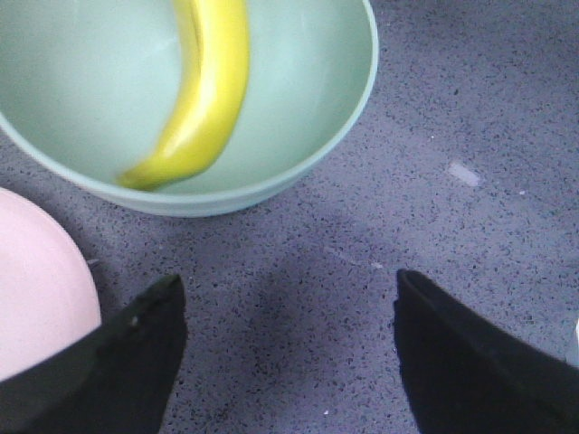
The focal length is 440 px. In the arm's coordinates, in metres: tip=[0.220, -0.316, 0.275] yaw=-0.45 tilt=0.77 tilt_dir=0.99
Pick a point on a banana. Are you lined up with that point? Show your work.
Banana: pixel (204, 100)
Where the gripper would land, going straight down: (243, 360)
Error right in the picture ≈ -0.036 m
Error up in the picture ≈ 0.132 m
Picture right, in the arm's axes = (cos(yaw), sin(yaw)) = (cos(-0.45), sin(-0.45)) = (0.900, -0.435)
Picture up, in the arm's axes = (-sin(yaw), cos(yaw)) = (0.435, 0.900)
Move = error right · picture right + error up · picture up = -0.036 · (0.900, -0.435) + 0.132 · (0.435, 0.900) = (0.025, 0.134) m
Target = tip + move = (0.220, -0.316) + (0.025, 0.134) = (0.245, -0.182) m
Length of the move = √(0.025² + 0.134²) = 0.136 m
Lined up (within 0.02 m)? 0.136 ≥ 0.02, so no
